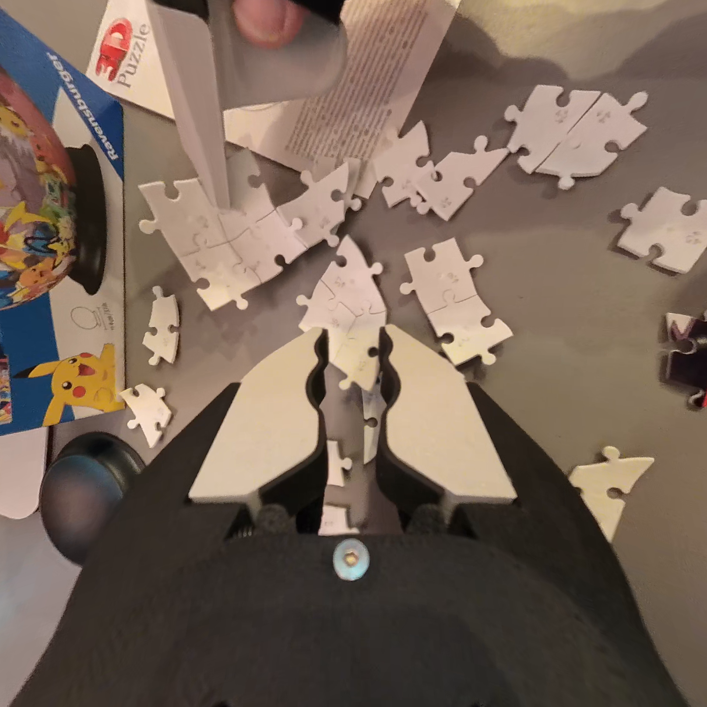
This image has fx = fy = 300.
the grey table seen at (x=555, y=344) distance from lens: 132 millimetres.
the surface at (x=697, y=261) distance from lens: 119 millimetres.
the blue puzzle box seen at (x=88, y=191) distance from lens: 167 millimetres.
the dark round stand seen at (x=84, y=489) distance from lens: 184 millimetres.
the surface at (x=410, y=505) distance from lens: 71 millimetres.
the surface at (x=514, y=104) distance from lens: 133 millimetres.
